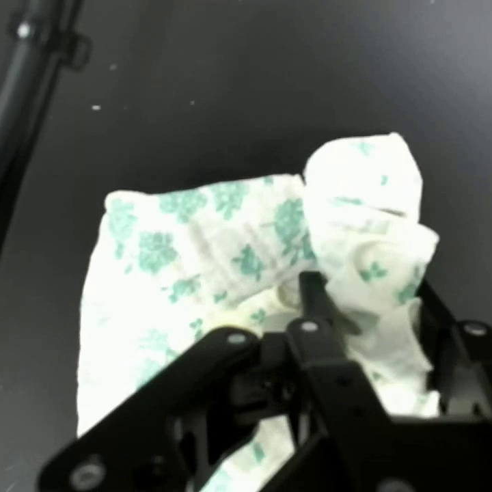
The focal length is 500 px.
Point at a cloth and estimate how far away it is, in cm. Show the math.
Position in the image: (203, 253)
Endpoints: (84, 291), (423, 274)
Size in pixels = √((423 - 84)² + (291 - 274)²) = 339 px
Real size ≈ 10.2 cm
Depth = focal length × real size / size in pixels = 500 × 10.2 / 339 = 15.0 cm
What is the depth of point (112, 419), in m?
0.091
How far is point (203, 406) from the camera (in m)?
0.100
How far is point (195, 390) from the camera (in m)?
0.100
